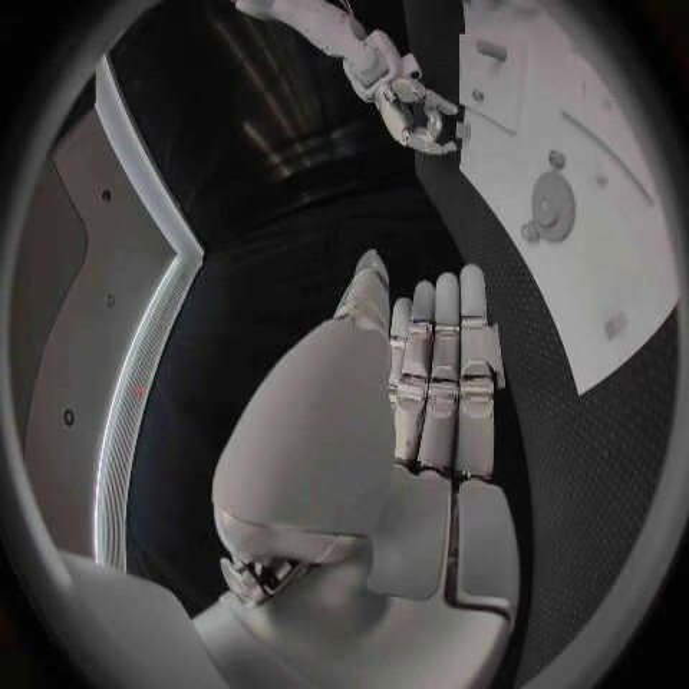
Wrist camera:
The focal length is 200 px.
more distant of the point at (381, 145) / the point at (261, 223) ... The point at (261, 223)
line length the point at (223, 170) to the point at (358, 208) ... 1084 mm
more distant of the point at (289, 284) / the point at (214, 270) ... The point at (214, 270)
